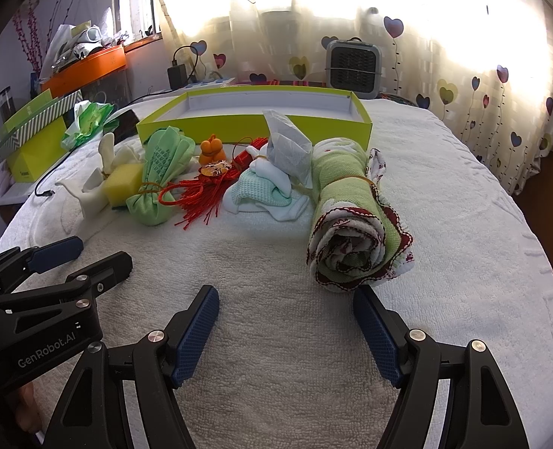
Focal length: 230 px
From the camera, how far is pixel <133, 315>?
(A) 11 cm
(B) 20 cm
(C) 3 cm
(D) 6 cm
A

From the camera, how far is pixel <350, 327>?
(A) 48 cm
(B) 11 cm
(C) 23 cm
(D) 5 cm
B

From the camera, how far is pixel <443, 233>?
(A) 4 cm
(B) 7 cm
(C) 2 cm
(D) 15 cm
D

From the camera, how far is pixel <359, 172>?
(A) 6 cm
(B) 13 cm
B

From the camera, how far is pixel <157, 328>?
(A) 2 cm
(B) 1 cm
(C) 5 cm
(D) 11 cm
D

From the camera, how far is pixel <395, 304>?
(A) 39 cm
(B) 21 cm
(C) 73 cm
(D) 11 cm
D

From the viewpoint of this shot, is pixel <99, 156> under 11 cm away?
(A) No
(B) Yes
A

